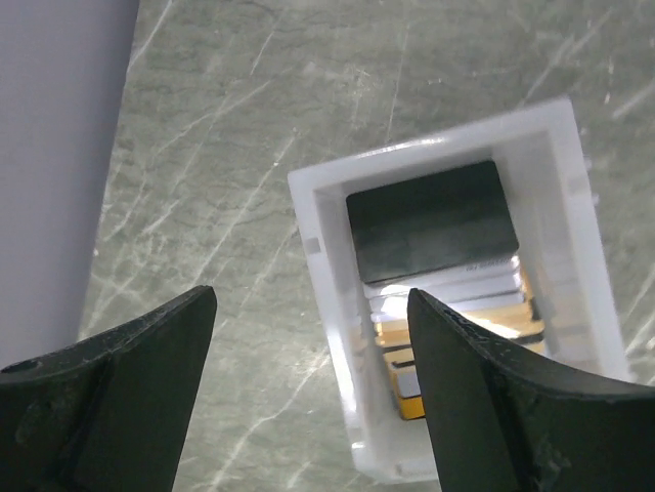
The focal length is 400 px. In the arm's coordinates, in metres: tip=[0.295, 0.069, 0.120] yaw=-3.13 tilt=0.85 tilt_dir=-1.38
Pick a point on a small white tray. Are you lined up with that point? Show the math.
Small white tray: at (328, 308)
Going straight down, the gripper lands at: (350, 283)
Gap right in the image ~ -0.008 m
Gap up in the image ~ -0.010 m
Image right, in the arm's axes = (cos(yaw), sin(yaw)) = (cos(-3.13), sin(-3.13)) = (-1.000, -0.012)
Image up, in the arm's axes = (-sin(yaw), cos(yaw)) = (0.012, -1.000)
Move = gap right * image right + gap up * image up = -0.008 * (-1.000, -0.012) + (-0.010) * (0.012, -1.000) = (0.008, 0.010) m
New position = tip + move = (0.295, 0.069) + (0.008, 0.010) = (0.303, 0.079) m
Distance to move = sqrt(0.008**2 + 0.010**2) = 0.013 m
Lined up (within 0.02 m)? 0.013 < 0.02, so yes
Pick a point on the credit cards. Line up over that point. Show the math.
Credit cards: at (431, 220)
Going straight down, the gripper lands at: (350, 283)
Gap right in the image ~ 0.039 m
Gap up in the image ~ 0.031 m
Image right, in the arm's axes = (cos(yaw), sin(yaw)) = (cos(-3.13), sin(-3.13)) = (-1.000, -0.012)
Image up, in the arm's axes = (-sin(yaw), cos(yaw)) = (0.012, -1.000)
Move = gap right * image right + gap up * image up = 0.039 * (-1.000, -0.012) + 0.031 * (0.012, -1.000) = (-0.039, -0.031) m
New position = tip + move = (0.295, 0.069) + (-0.039, -0.031) = (0.256, 0.038) m
Distance to move = sqrt((-0.039)**2 + (-0.031)**2) = 0.050 m
Lined up already (within 0.02 m)? 0.050 >= 0.02, so no
